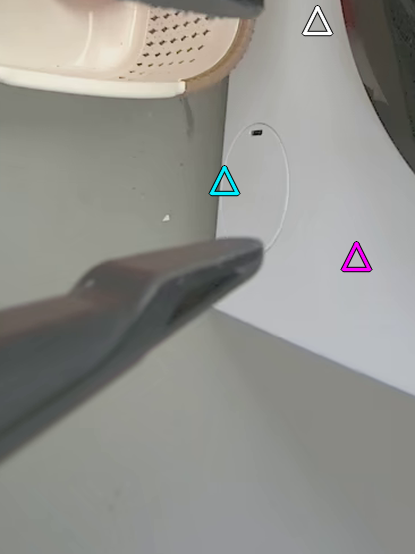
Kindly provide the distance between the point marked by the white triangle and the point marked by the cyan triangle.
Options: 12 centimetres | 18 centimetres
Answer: 18 centimetres
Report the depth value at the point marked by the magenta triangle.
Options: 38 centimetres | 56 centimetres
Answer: 38 centimetres
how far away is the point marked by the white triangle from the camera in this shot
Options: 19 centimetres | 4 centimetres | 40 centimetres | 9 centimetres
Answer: 40 centimetres
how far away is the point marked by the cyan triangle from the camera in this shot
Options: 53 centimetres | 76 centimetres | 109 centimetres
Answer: 53 centimetres
